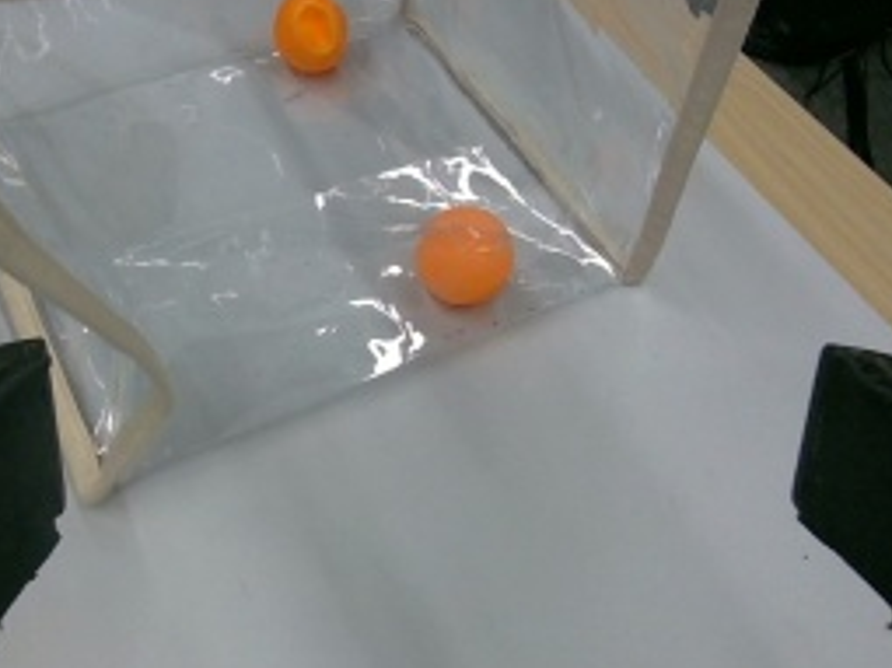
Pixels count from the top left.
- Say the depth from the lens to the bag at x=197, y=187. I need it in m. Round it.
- 0.35m, roughly.
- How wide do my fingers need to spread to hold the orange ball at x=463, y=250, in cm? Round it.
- I'd put it at 4cm.
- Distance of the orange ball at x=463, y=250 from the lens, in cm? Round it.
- Around 30cm.
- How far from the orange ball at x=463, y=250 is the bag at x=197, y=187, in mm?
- The distance is about 129mm.
